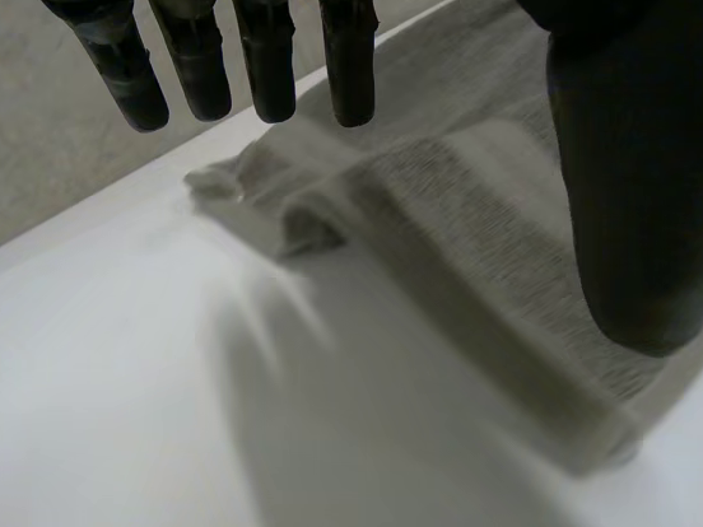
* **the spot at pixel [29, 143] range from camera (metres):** 0.562
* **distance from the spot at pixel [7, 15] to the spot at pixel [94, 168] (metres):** 0.171
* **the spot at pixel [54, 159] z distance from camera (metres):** 0.577
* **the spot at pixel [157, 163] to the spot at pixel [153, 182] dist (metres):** 0.073
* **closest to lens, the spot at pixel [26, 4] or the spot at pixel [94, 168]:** spot at pixel [26, 4]
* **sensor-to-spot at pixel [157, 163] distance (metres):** 0.592
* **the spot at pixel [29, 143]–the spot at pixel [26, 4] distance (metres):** 0.142
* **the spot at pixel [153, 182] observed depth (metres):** 0.530
